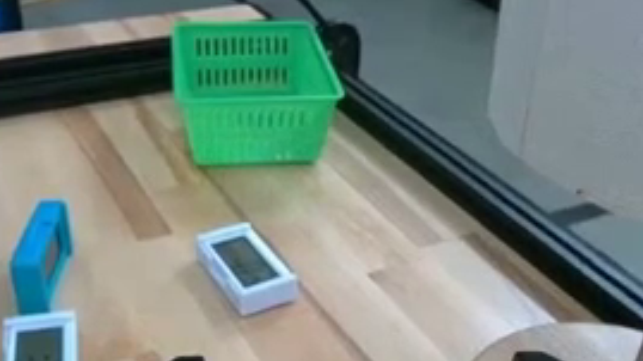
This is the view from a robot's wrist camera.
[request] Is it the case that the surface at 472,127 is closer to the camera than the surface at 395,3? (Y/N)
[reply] Y
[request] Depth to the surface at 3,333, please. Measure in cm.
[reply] 36.9 cm
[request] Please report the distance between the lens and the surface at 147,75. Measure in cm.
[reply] 65.2 cm
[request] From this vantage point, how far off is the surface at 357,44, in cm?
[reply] 71.4 cm
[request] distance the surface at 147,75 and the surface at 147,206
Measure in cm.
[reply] 18.3 cm
